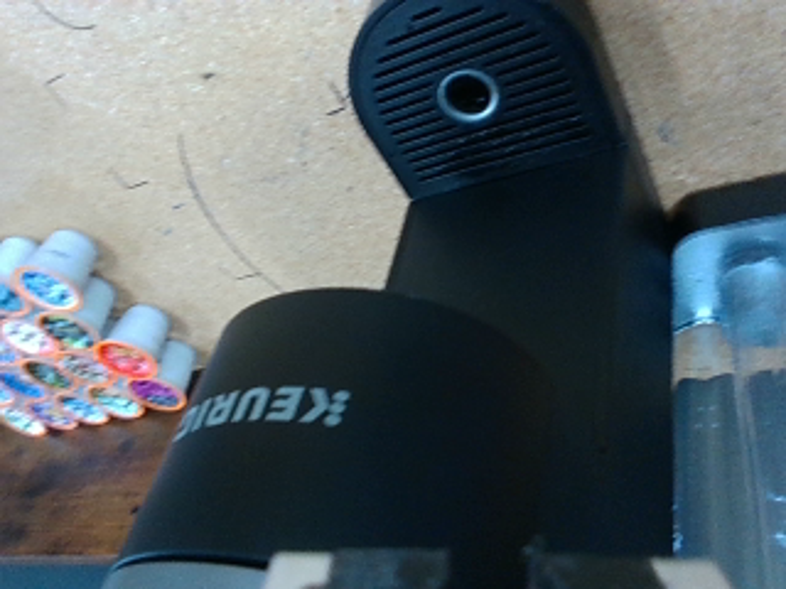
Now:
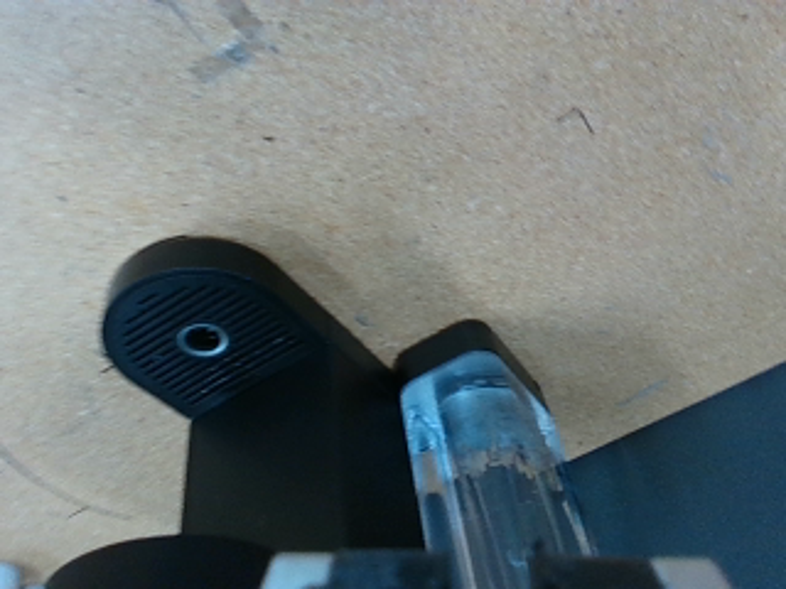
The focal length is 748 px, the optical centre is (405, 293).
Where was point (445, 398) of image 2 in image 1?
[736, 267]
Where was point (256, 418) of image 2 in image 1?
[502, 215]
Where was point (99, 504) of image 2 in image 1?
[272, 274]
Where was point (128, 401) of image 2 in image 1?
[343, 161]
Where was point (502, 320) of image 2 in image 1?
out of view
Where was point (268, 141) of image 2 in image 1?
out of view
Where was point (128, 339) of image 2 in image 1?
[382, 69]
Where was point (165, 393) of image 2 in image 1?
[397, 157]
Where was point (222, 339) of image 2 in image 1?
[491, 102]
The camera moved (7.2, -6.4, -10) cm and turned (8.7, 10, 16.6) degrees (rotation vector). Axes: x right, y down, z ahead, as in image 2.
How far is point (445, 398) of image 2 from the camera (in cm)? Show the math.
In image 1: (736, 267)
Lens distortion: small
With the camera's turn undone = (736, 267) rotated by (-8.7, -10, -16.6) degrees = (587, 308)
Shift in x = 587 - 445 = 142 px
Pixels from centre = 587 - 405 = 182 px
Depth = (focal length * move right - pixels from centre * move ahead) / shift = (748 * 7.2 - 182 * (-10)) / 142 = (5385.6 - (-1820)) / 142 = 7205.6 / 142 = 50.7 cm
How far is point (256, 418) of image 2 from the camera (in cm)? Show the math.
In image 1: (502, 215)
Lens distortion: small
With the camera's turn undone = (502, 215) rotated by (-8.7, -10, -16.6) degrees = (363, 322)
Shift in x = 363 - 256 = 107 px
Pixels from centre = 363 - 405 = -42 px
Depth = (focal length * move right - pixels from centre * move ahead) / shift = (748 * 7.2 - (-42) * (-10)) / 107 = (5385.6 - 420) / 107 = 4965.6 / 107 = 46.4 cm
